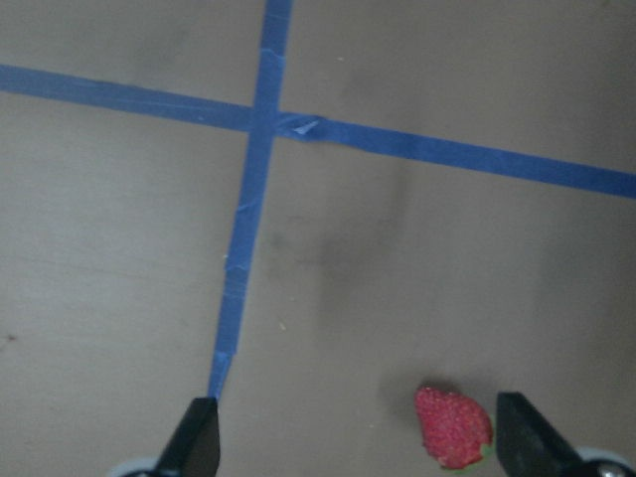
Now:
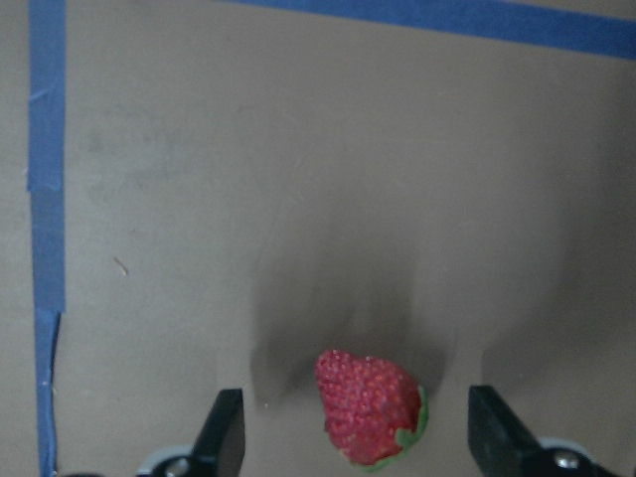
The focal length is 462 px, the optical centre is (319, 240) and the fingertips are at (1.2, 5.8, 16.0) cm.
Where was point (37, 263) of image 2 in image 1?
[222, 319]
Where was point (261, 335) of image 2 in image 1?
[375, 375]
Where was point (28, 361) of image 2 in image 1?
[202, 389]
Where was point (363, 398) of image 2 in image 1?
[456, 422]
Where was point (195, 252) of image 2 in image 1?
[335, 317]
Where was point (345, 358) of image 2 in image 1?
[437, 393]
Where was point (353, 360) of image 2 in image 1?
[444, 395]
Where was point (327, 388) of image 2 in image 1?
[426, 414]
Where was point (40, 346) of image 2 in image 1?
[213, 378]
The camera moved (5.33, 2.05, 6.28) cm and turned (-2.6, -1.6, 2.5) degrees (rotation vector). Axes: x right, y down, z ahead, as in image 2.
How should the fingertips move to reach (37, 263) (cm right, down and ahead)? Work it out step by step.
Match in image 1: (222, 319)
Lens distortion: small
Corrected for the turn = (222, 319) rotated by (2.6, 1.6, -2.5) degrees = (239, 301)
Disparity in x = 239 - 37 = 202 px
Pixels from centre = 239 - 319 = -80 px
Depth = (focal length * move right - pixels from centre * move ahead) / disparity = (462 * 5.33 - (-80) * 6.28) / 202 = (2462.46 - (-502.4)) / 202 = 2964.86 / 202 = 14.7 cm
Right of the camera = (x - centre x) * depth / focal length = (37 - 319) * 14.7 / 462 = -9.0 cm
Down from the camera = (y - centre y) * depth / focal length = (263 - 240) * 14.7 / 462 = 0.7 cm
From the fingertips = (right, down, depth) - fingertips = (-9.0, 0.7, 14.7) - (1.2, 5.8, 16.0) = (-10.2, -5.1, -1.3) cm
If I closed now, would that point be between the fingertips? no
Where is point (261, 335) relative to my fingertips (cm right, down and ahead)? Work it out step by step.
Match in image 1: (375, 375)
Lens distortion: small
Corrected for the turn = (375, 375) rotated by (2.6, 1.6, -2.5) degrees = (393, 350)
Disparity in x = 393 - 261 = 132 px
Pixels from centre = 393 - 319 = 74 px
Depth = (focal length * move right - pixels from centre * move ahead) / disparity = (462 * 5.33 - 74 * 6.28) / 132 = (2462.46 - 464.72) / 132 = 1997.74 / 132 = 15.1 cm
Right of the camera = (x - centre x) * depth / focal length = (261 - 319) * 15.1 / 462 = -1.9 cm
Down from the camera = (y - centre y) * depth / focal length = (335 - 240) * 15.1 / 462 = 3.1 cm
From the fingertips = (right, down, depth) - fingertips = (-1.9, 3.1, 15.1) - (1.2, 5.8, 16.0) = (-3.1, -2.7, -0.9) cm
If I closed now, would that point be between the fingertips? no
